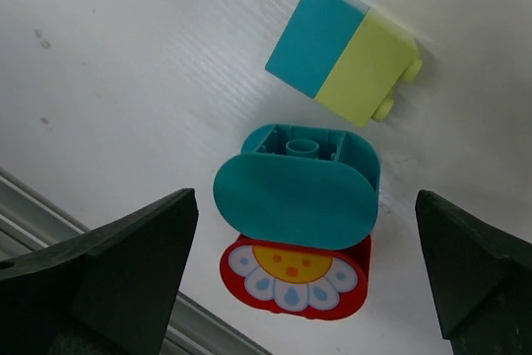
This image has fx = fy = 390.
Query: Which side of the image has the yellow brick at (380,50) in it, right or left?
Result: right
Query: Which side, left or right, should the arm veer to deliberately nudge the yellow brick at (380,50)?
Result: right
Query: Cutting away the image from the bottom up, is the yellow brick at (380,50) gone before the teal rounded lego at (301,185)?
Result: no
